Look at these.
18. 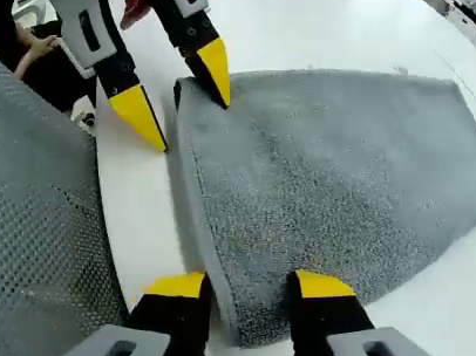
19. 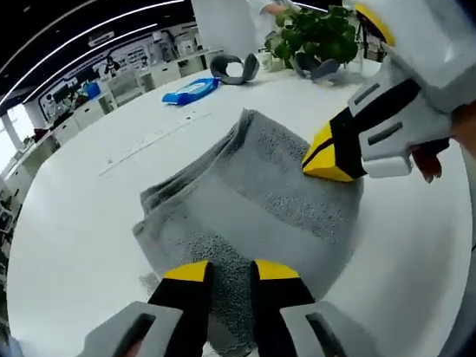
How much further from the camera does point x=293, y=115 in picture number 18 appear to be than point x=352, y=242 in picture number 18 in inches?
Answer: 1.5 inches
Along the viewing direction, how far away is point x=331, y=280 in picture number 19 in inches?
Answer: 4.7 inches
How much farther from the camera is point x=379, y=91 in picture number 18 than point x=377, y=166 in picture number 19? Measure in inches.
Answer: 4.4 inches
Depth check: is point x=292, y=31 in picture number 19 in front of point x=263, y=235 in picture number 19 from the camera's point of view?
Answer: Nope
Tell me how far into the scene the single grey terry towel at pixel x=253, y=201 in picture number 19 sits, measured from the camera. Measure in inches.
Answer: 6.2 inches
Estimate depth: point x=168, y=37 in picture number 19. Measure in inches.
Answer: 165.6 inches
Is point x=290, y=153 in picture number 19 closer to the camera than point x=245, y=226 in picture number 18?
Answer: Nope
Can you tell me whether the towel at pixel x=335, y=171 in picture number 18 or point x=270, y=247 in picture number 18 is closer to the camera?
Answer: Point x=270, y=247 in picture number 18
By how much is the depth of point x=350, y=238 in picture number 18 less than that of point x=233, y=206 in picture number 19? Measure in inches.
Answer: 1.1 inches
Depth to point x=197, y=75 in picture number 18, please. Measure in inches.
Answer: 6.4 inches
